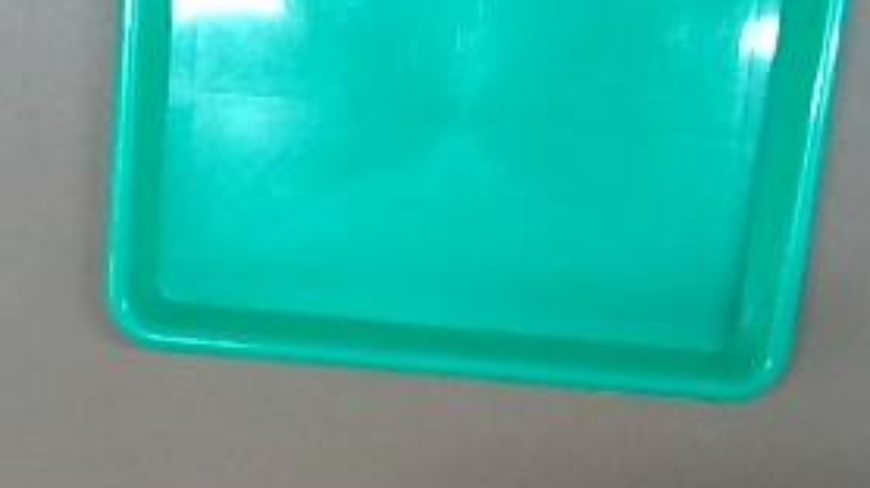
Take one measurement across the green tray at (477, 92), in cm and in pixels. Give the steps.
Actual size ≈ 33.6 cm
Opposite edges: (121, 69), (825, 136)
Size in pixels = sqrt((825 - 121)^2 + (136 - 69)^2) = 707 px
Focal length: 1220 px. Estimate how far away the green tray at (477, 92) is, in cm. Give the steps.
Depth = focal length * actual size / size in pixels = 1220 * 33.6 / 707 = 58.0 cm
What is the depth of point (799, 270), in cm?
59.0
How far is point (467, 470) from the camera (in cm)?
63.8
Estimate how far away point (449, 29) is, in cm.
58.9
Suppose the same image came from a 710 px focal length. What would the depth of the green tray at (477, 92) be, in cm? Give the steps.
Depth = focal length * actual size / size in pixels = 710 * 33.6 / 707 = 33.7 cm
